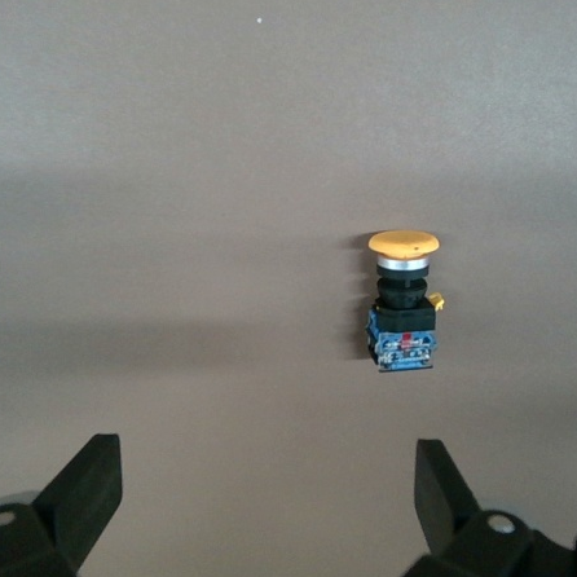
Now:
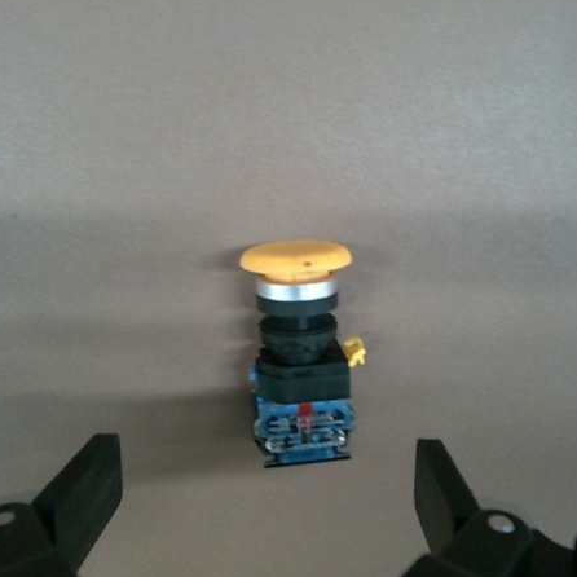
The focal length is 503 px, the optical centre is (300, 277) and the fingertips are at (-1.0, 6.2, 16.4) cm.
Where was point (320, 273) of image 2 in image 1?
[421, 254]
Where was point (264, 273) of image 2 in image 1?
[385, 252]
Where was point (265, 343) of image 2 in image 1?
[381, 294]
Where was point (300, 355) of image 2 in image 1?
[405, 302]
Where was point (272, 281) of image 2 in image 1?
[389, 257]
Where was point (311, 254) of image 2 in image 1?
[416, 241]
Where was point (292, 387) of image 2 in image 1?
[399, 322]
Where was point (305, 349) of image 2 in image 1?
[409, 299]
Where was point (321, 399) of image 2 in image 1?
[417, 330]
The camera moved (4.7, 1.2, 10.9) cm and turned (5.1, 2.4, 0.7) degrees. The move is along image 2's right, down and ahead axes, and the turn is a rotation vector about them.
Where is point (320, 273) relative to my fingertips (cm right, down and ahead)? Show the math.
In image 1: (421, 254)
Lens distortion: small
Corrected for the turn = (421, 254) rotated by (-5.1, -2.4, -0.7) degrees = (399, 297)
Parallax in x = 399 - 320 = 79 px
Pixels from centre = 399 - 300 = 99 px
Depth = (focal length * move right - pixels from centre * move ahead) / parallax = (503 * 4.7 - 99 * 10.9) / 79 = (2364.1 - 1079.1) / 79 = 1285 / 79 = 16.3 cm
Right of the camera = (x - centre x) * depth / focal length = (320 - 300) * 16.3 / 503 = 0.6 cm
Down from the camera = (y - centre y) * depth / focal length = (273 - 277) * 16.3 / 503 = -0.1 cm
Offset = (right, down, depth) - fingertips = (0.6, -0.1, 16.3) - (-1.0, 6.2, 16.4) = (1.6, -6.3, -0.1) cm
Between the fingers? no
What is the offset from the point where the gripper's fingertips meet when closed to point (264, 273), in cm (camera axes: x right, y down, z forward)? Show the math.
In image 1: (385, 252)
Lens distortion: small
Corrected for the turn = (385, 252) rotated by (-5.1, -2.4, -0.7) degrees = (363, 296)
Parallax in x = 363 - 264 = 99 px
Pixels from centre = 363 - 300 = 63 px
Depth = (focal length * move right - pixels from centre * move ahead) / parallax = (503 * 4.7 - 63 * 10.9) / 99 = (2364.1 - 686.7) / 99 = 1677.4 / 99 = 16.9 cm
Right of the camera = (x - centre x) * depth / focal length = (264 - 300) * 16.9 / 503 = -1.2 cm
Down from the camera = (y - centre y) * depth / focal length = (273 - 277) * 16.9 / 503 = -0.1 cm
Offset = (right, down, depth) - fingertips = (-1.2, -0.1, 16.9) - (-1.0, 6.2, 16.4) = (-0.2, -6.3, 0.5) cm
Between the fingers? no
